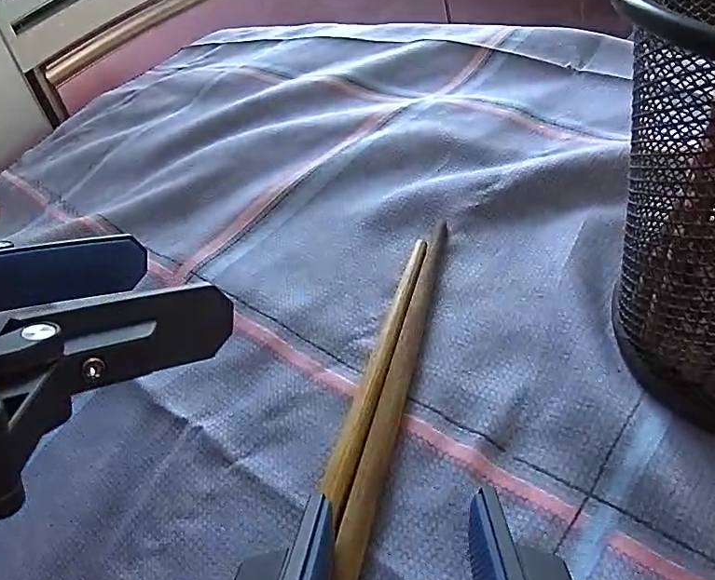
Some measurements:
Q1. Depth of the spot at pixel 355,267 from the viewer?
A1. 19.6 centimetres

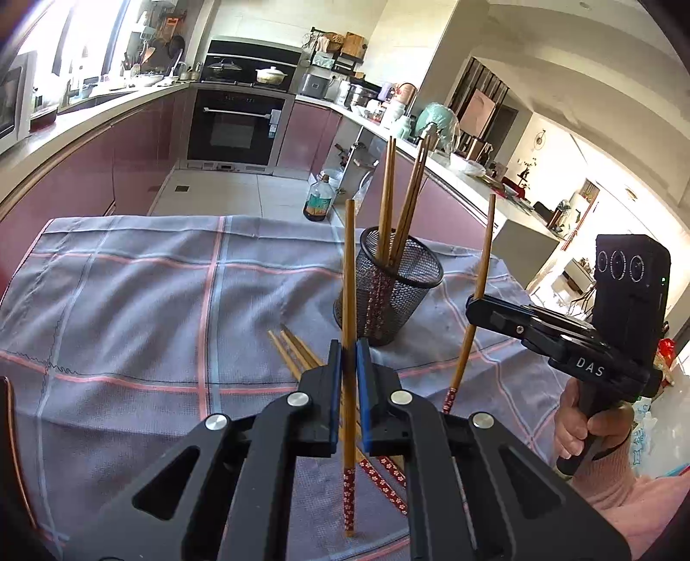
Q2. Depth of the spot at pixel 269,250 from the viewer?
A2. 33.1 centimetres

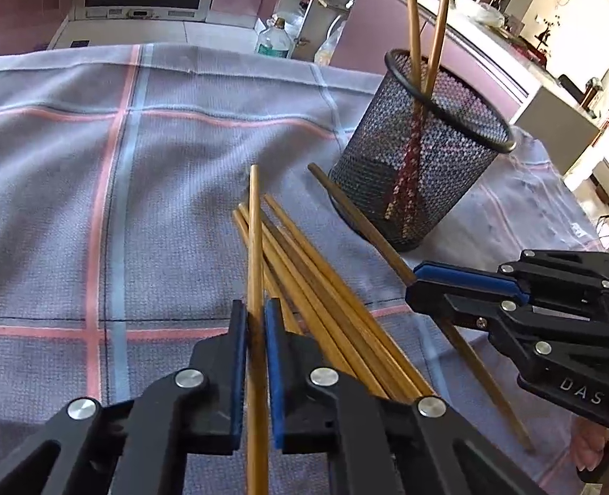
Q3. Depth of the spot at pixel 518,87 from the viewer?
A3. 63.0 centimetres

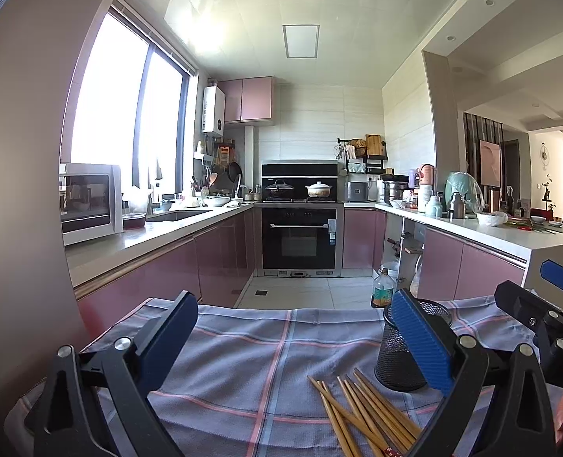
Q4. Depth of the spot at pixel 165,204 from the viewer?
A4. 161.2 centimetres

